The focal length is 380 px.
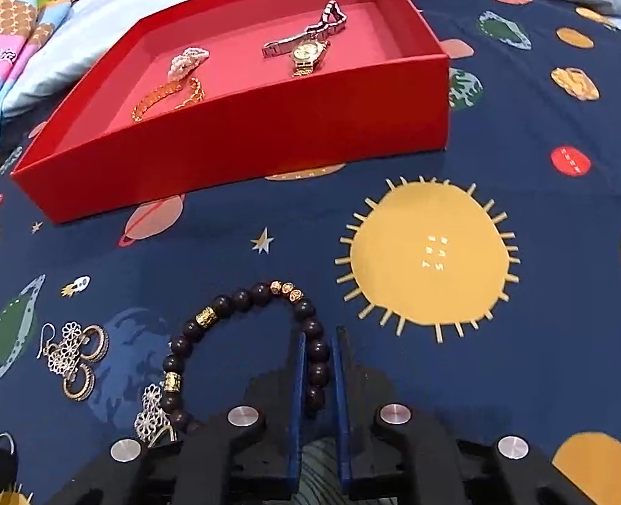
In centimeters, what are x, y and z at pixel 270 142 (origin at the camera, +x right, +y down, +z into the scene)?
(-1.8, -4.9, 16.3)

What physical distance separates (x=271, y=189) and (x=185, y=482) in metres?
0.140

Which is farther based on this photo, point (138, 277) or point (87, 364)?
point (138, 277)

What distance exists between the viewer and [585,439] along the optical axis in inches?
3.41

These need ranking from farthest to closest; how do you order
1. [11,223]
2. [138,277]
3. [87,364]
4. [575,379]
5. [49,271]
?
1. [11,223]
2. [49,271]
3. [138,277]
4. [87,364]
5. [575,379]

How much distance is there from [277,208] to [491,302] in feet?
0.323

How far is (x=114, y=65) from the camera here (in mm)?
271

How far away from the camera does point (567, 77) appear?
7.33 inches

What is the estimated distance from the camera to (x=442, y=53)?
0.131 meters

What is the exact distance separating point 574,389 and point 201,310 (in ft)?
0.466

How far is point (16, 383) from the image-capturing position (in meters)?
0.148

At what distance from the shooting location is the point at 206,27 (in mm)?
319

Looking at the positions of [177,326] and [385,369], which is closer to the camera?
[385,369]

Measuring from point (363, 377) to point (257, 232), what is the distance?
92 mm

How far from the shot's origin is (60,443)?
0.411 feet

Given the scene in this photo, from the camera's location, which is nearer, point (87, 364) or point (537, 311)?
point (537, 311)

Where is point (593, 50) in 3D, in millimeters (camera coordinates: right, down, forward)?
(218, -157, 202)

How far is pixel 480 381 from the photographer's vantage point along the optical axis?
0.356ft

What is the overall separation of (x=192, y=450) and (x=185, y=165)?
141 millimetres

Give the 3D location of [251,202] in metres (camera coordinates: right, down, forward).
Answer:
(-0.028, -0.023, 0.175)

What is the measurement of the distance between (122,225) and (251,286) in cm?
9.4

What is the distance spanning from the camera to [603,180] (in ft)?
0.448

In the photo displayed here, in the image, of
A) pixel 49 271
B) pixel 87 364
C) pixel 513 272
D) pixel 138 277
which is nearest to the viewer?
pixel 513 272
